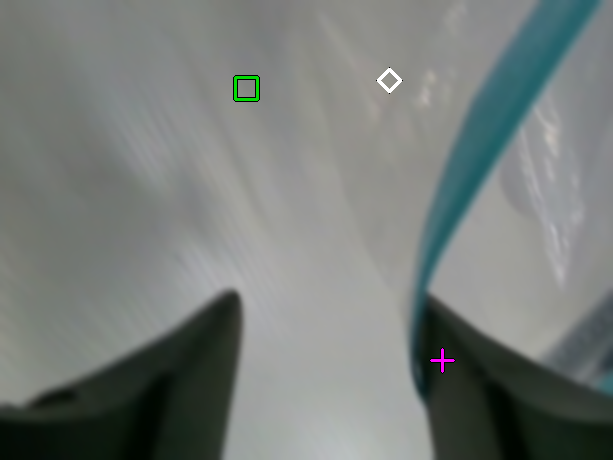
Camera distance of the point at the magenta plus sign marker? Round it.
11 centimetres
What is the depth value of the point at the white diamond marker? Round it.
26 centimetres
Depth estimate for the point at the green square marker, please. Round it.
23 centimetres
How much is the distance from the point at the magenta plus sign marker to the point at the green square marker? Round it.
16 centimetres
